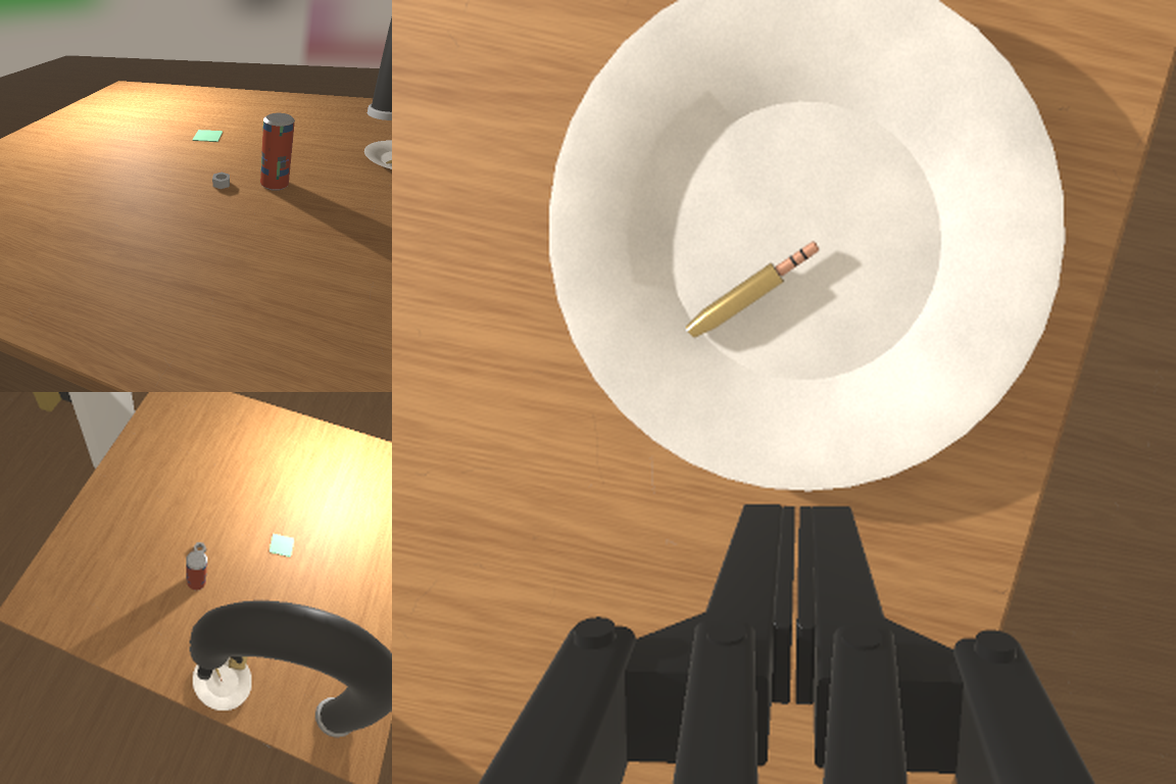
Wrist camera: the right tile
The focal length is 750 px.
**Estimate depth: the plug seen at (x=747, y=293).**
~22.0 cm

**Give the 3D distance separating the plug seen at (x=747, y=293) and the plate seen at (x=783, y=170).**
~3.7 cm

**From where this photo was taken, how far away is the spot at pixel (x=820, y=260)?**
~22.5 cm

